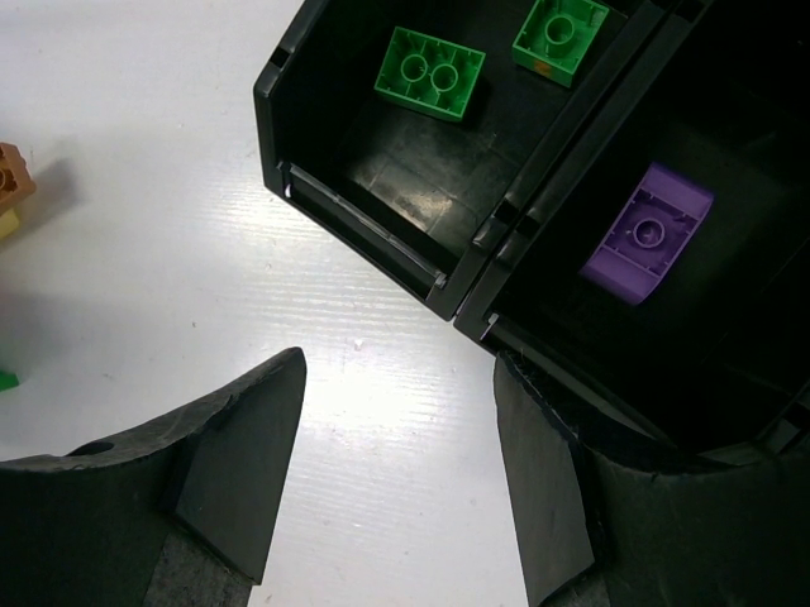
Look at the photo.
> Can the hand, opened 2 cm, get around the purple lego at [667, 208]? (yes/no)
No
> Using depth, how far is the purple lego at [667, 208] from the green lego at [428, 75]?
Roughly 12.8 cm
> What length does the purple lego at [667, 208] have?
Roughly 5.8 cm
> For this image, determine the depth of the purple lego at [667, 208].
Roughly 21.9 cm
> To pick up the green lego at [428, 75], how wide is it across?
Roughly 4.5 cm
